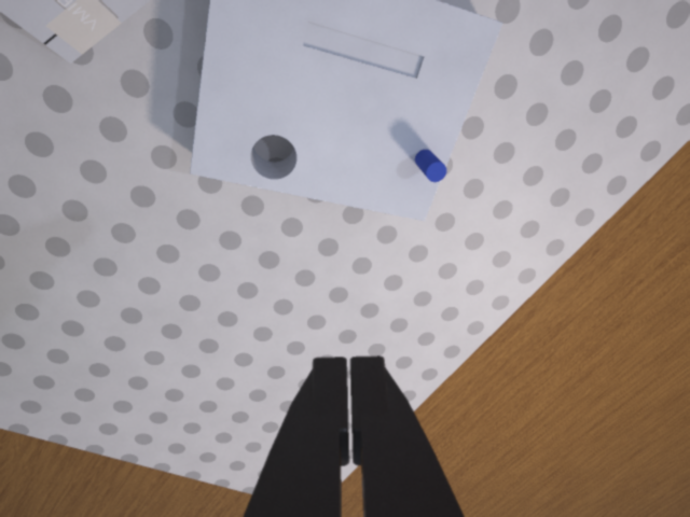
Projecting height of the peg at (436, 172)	4 centimeters
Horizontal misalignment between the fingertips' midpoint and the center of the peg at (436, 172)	11 centimeters
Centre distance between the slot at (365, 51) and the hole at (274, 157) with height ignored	11 centimeters
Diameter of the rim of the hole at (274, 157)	4 centimeters
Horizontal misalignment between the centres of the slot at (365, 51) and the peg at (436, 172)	10 centimeters
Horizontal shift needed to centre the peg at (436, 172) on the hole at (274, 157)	13 centimeters
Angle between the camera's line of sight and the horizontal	58°
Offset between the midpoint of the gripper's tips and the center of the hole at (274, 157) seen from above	3 centimeters
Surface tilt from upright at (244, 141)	90°
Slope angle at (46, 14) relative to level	35°
